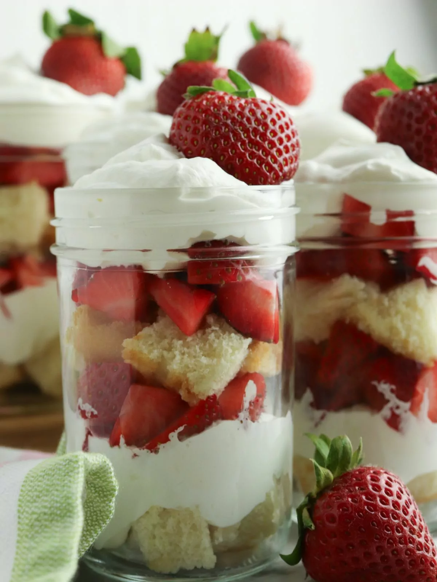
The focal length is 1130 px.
distance camera the whole red strawberry at <237, 132>
Looks like 337mm.
In the real world, how wide is the green strawberry leaf at <339, 455>?
Best guess: 7mm.
Looking at the layered dessert parfait at <186, 336>, how wide is it?
It measures about 66mm.
The layered dessert parfait at <186, 336> length?
It's 143mm long.
